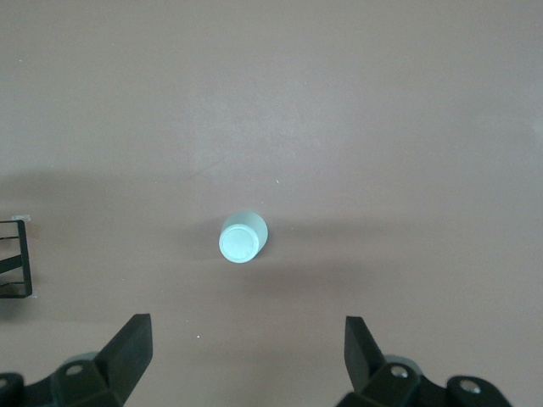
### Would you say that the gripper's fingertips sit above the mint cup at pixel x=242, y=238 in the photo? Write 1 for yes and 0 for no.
0

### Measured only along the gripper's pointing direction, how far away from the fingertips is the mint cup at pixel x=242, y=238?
roughly 11.5 in

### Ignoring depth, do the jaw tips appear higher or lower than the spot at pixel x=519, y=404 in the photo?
higher

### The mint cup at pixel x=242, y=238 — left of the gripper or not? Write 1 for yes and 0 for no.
1

